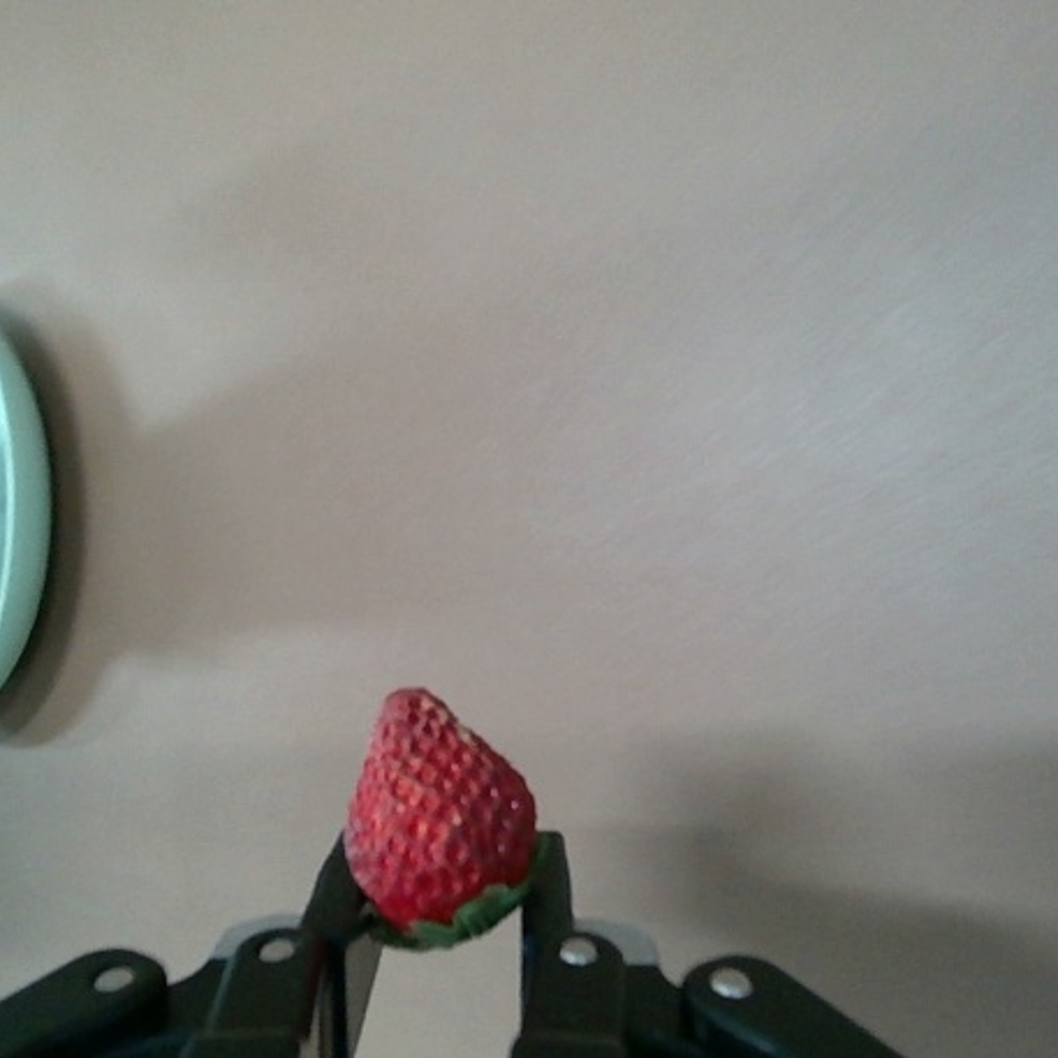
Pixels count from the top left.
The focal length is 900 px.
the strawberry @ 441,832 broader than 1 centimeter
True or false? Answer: True
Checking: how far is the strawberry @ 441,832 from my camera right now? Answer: 5.1 inches
